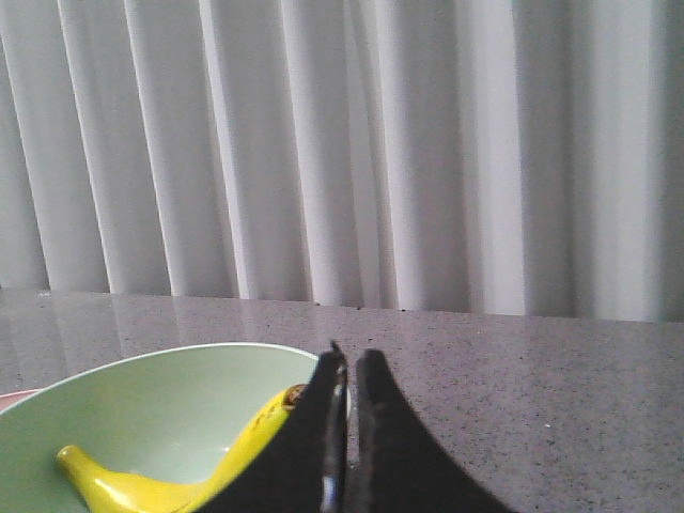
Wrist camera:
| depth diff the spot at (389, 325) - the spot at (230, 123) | -10.9 cm |
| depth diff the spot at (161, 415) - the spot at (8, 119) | -61.4 cm |
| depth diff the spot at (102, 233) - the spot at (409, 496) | 85.1 cm |
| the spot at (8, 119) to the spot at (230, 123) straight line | 49.2 cm |
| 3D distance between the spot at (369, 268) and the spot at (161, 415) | 44.9 cm |
